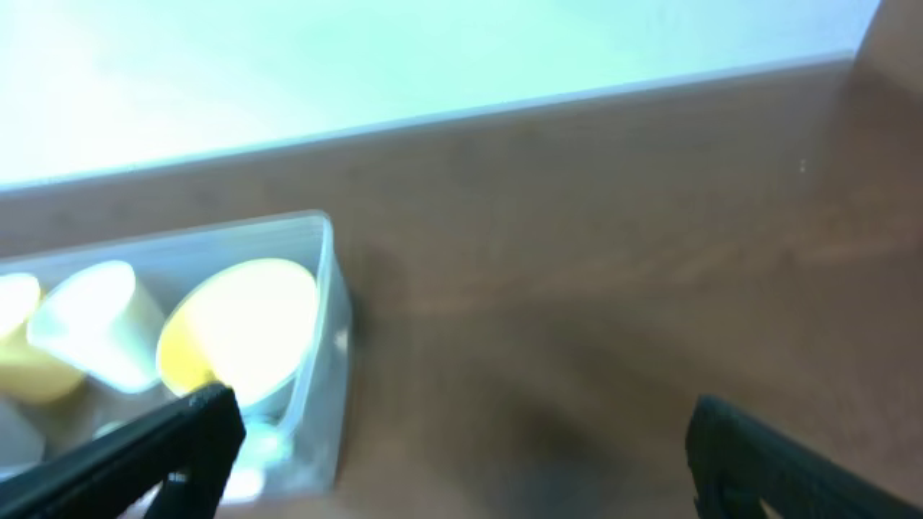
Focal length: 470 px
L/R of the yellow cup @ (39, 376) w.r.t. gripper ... left
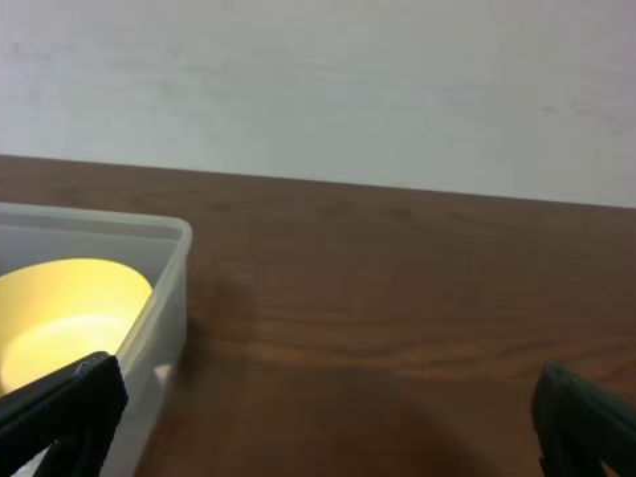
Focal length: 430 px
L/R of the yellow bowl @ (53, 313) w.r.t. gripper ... left
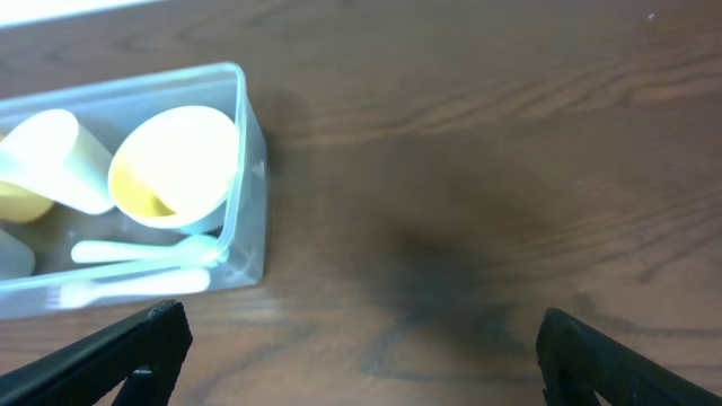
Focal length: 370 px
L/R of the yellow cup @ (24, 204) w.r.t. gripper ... left
